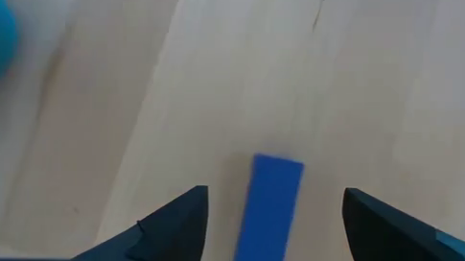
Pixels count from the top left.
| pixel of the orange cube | not visible |
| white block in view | N |
